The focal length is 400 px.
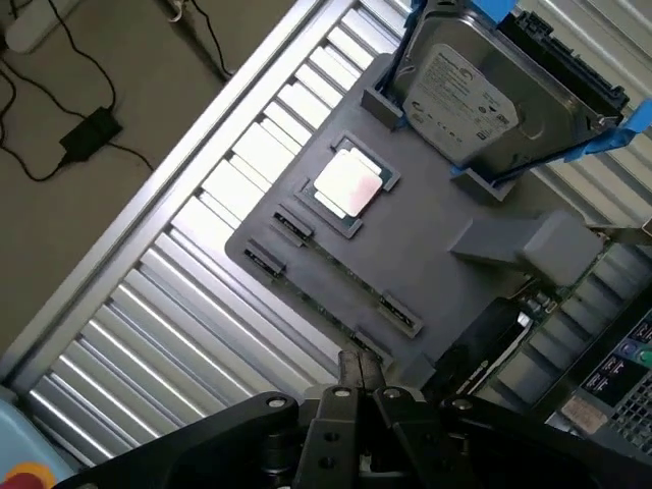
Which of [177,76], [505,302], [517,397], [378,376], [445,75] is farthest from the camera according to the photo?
[177,76]

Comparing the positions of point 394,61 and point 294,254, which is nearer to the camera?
point 394,61

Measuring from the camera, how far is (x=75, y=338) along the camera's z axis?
33.7cm

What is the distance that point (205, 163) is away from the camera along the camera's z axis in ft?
1.08

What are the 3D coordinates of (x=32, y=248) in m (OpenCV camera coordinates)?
(-0.906, -0.004, 1.226)

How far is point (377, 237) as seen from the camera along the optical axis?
12.63 inches

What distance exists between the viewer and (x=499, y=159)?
0.846 feet

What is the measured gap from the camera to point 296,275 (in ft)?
1.06

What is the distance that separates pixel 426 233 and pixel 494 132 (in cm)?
10.5

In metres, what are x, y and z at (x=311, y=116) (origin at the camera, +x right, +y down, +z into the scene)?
(-0.011, -0.108, 0.327)

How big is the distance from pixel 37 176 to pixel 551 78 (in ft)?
4.71

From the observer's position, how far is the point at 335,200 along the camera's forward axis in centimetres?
30.7

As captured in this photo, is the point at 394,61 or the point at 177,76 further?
the point at 177,76

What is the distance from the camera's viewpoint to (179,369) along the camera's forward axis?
0.34 metres

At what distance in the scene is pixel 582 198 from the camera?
1.072 feet

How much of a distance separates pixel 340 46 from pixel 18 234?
1322 mm

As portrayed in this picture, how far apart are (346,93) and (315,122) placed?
0.03 m

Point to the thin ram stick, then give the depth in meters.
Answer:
(314, 301), 0.325 meters

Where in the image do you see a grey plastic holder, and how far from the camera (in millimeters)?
[428, 254], 321 millimeters
